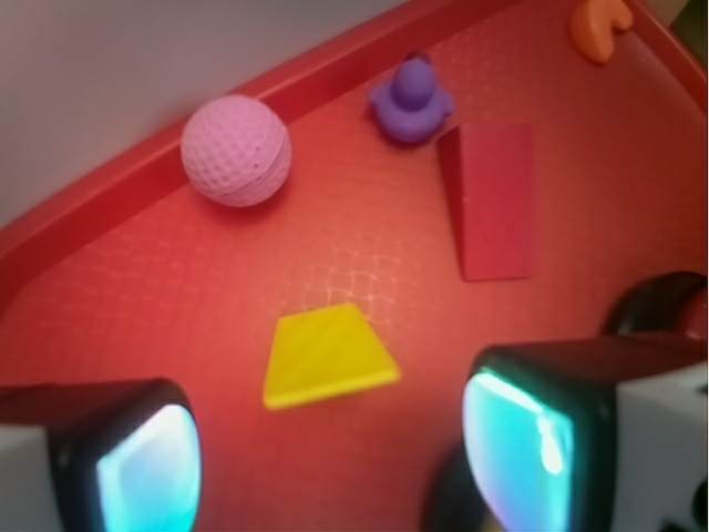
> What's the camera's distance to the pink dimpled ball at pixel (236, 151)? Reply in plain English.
The pink dimpled ball at pixel (236, 151) lies at roughly 11.5 cm from the camera.
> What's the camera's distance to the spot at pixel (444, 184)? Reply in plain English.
The spot at pixel (444, 184) lies at roughly 15.3 cm from the camera.
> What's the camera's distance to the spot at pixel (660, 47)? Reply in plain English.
The spot at pixel (660, 47) lies at roughly 18.6 cm from the camera.
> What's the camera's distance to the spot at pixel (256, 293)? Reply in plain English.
The spot at pixel (256, 293) lies at roughly 14.1 cm from the camera.
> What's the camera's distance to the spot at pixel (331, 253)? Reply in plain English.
The spot at pixel (331, 253) lies at roughly 14.5 cm from the camera.
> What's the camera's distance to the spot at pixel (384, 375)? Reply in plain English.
The spot at pixel (384, 375) lies at roughly 7.7 cm from the camera.
